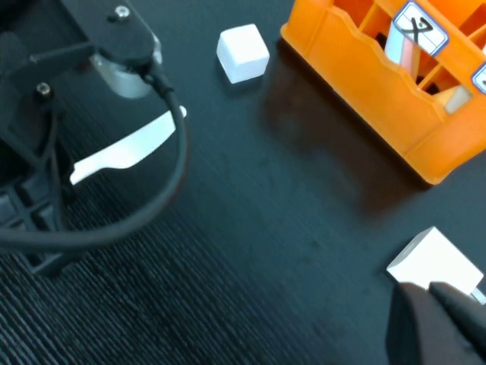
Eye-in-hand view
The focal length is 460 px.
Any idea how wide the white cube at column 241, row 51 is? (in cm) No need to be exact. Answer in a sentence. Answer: A gripper closing on the white cube at column 241, row 51 needs an opening of about 4 centimeters.
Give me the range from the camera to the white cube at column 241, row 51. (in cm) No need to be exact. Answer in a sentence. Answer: Along the camera's viewing axis, the white cube at column 241, row 51 is 40 centimeters out.
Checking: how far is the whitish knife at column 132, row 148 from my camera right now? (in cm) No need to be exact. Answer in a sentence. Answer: The whitish knife at column 132, row 148 sits 37 centimeters from the camera.
